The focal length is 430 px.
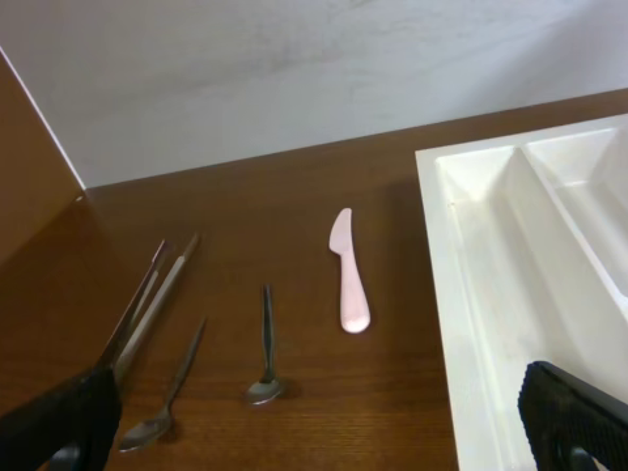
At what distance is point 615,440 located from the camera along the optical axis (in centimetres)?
6.5

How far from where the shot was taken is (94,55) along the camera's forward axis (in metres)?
0.579

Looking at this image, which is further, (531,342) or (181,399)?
(181,399)

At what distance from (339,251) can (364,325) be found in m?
0.091

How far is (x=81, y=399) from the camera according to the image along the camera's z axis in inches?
3.24

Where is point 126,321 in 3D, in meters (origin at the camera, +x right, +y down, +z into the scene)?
(-0.171, 0.078, 0.389)

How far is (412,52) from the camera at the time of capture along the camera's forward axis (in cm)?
52.1

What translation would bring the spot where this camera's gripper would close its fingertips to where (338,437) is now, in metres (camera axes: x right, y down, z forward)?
(0.013, 0.085, 0.153)

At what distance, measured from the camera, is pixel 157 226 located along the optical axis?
532 mm

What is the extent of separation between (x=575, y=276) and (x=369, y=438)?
0.157 meters

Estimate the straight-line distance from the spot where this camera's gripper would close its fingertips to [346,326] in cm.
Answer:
22.2

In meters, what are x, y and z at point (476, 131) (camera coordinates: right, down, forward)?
(0.200, -0.128, 0.517)

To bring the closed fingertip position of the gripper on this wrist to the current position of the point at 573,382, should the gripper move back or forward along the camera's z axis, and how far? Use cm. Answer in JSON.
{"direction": "back", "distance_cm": 1.7}

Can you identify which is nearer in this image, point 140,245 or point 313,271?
point 313,271

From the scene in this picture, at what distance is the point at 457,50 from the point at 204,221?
1.216ft

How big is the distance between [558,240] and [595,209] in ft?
0.338

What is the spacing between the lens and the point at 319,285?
36.2cm

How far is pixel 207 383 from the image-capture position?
1.009 feet

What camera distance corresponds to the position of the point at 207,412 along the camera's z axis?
288 millimetres

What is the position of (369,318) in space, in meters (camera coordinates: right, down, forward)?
(0.041, 0.062, 0.316)

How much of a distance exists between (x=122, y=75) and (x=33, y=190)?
214mm

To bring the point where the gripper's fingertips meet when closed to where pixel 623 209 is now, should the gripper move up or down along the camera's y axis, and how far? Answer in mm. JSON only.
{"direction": "up", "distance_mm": 55}

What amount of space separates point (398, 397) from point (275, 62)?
444mm

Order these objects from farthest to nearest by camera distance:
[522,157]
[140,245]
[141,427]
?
[140,245] > [522,157] > [141,427]

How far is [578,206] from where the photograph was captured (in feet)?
1.174

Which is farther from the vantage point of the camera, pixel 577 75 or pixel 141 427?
pixel 577 75

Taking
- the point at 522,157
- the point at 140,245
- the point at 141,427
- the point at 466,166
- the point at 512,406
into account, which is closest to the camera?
the point at 512,406
